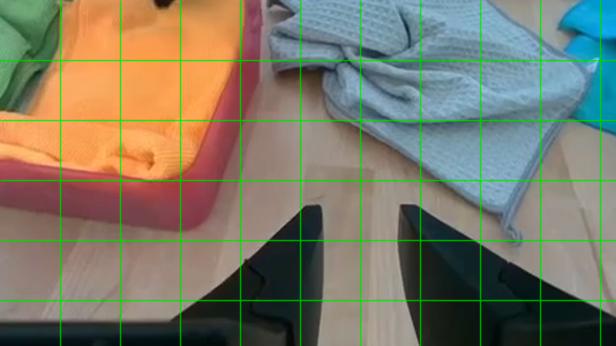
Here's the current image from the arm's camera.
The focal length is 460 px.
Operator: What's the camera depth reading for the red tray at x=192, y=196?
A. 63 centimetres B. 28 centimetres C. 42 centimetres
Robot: B
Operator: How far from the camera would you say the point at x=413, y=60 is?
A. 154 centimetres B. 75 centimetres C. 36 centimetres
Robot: C
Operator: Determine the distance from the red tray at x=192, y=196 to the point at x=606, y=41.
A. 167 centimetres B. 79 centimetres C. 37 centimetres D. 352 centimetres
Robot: C
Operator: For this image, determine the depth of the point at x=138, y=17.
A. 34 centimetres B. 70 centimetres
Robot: A
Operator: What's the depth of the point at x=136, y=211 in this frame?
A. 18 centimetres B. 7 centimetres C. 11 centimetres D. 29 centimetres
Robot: D
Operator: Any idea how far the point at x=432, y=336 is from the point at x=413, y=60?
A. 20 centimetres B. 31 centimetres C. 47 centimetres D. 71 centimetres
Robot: B
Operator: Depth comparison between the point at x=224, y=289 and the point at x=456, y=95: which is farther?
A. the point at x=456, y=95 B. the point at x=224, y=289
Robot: A
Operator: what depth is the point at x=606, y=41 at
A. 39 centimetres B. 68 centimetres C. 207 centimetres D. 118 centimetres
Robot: A
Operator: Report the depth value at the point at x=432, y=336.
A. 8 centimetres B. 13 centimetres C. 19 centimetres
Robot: A
